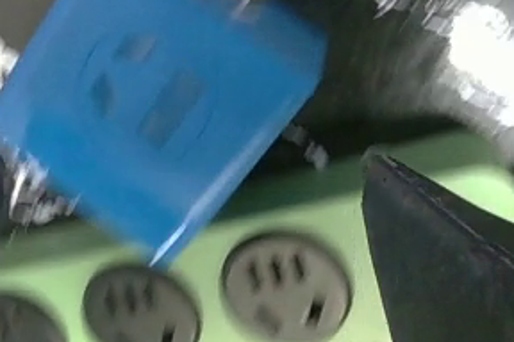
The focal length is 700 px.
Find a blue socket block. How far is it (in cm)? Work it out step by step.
Location: (149, 95)
Edges: (50, 9), (256, 163)
Size in pixels = √((256 − 50)² + (163 − 9)²) = 257 px
Real size ≈ 5.8 cm
Distance from the camera = focal length × real size ÷ size in pixels = 700 × 5.8 ÷ 257 = 15.8 cm
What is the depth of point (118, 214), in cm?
16.4
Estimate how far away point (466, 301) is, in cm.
9.5
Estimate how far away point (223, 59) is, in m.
0.151
